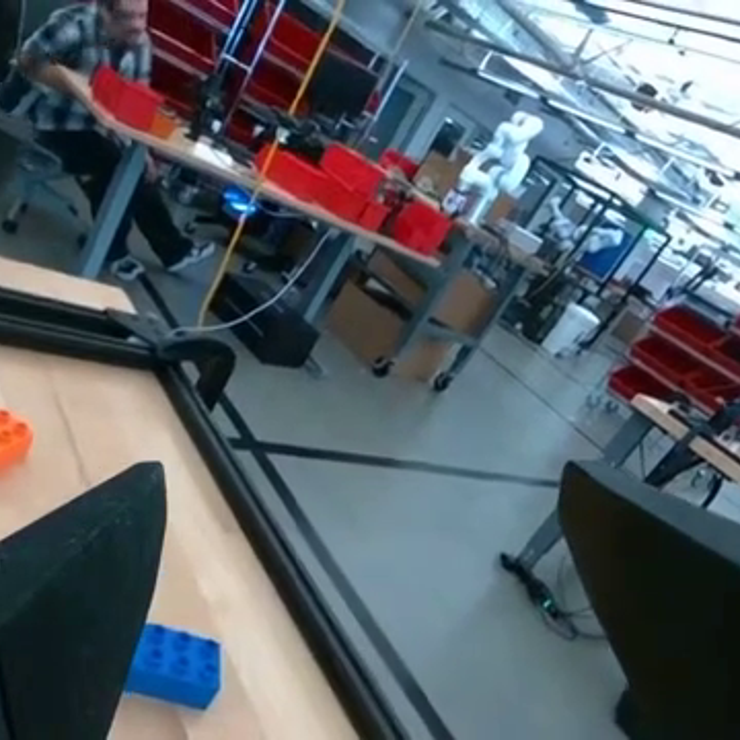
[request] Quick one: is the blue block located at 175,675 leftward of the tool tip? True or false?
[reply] true
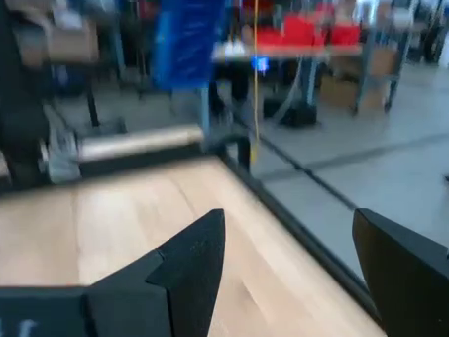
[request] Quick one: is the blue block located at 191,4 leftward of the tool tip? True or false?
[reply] true
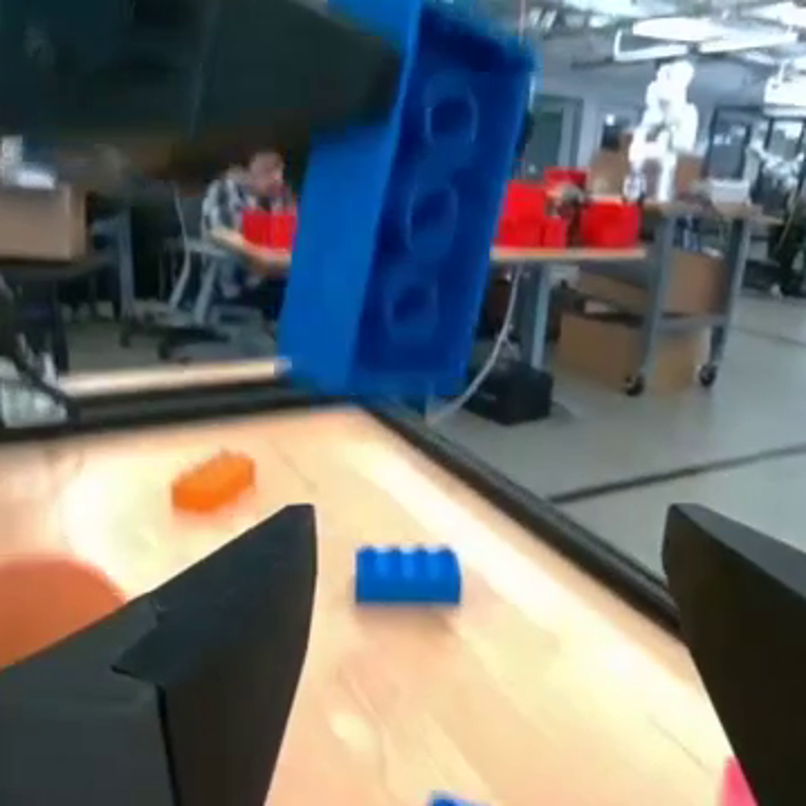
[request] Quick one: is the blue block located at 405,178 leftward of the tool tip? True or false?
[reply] true
